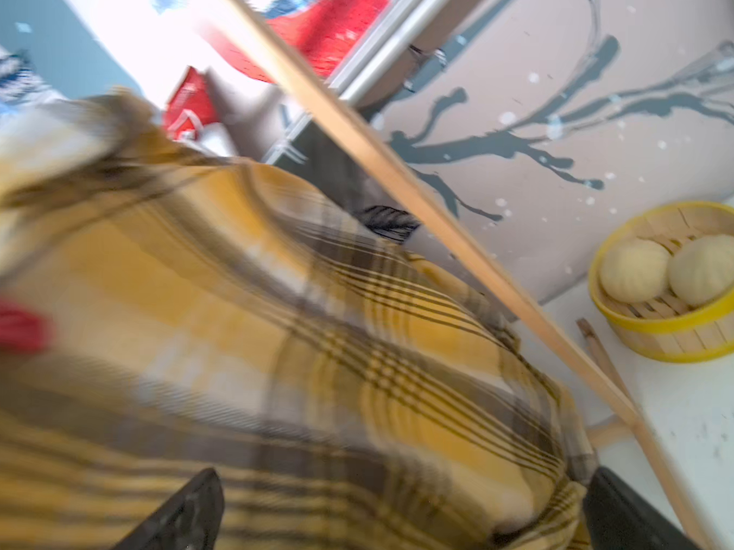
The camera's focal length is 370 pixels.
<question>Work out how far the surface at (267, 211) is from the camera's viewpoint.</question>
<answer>30.7 cm</answer>
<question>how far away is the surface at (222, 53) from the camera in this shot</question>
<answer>47.3 cm</answer>
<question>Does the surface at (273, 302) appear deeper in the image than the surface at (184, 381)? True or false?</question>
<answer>True</answer>
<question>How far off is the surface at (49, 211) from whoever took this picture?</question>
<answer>17.2 cm</answer>
